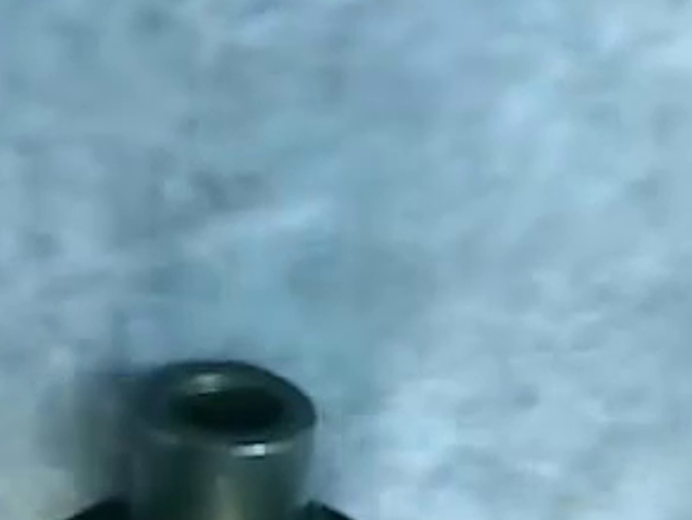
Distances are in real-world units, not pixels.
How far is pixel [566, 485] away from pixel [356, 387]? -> 26 millimeters
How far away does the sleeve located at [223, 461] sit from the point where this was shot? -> 97 millimeters
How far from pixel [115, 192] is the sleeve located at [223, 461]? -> 27 millimeters
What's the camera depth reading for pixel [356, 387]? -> 112 millimeters
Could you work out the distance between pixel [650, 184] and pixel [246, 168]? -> 38 millimeters
